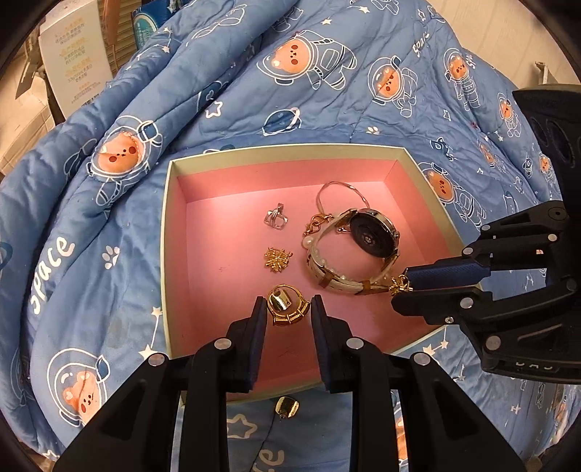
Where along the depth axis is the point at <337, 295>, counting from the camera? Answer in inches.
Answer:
The distance between the lens and the point at <337, 295> is 6.0 inches.
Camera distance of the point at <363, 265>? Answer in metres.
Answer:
The range from the camera to the point at <363, 265> is 0.166 metres.
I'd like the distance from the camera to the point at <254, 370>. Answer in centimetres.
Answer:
The range from the camera to the point at <254, 370> is 7.4 centimetres.
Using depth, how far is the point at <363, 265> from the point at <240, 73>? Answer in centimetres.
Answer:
From the point at <363, 265> to the point at <240, 73> it is 23.3 centimetres.
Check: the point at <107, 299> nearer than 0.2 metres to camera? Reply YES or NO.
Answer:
YES
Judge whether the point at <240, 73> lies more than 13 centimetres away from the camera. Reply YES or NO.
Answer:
YES
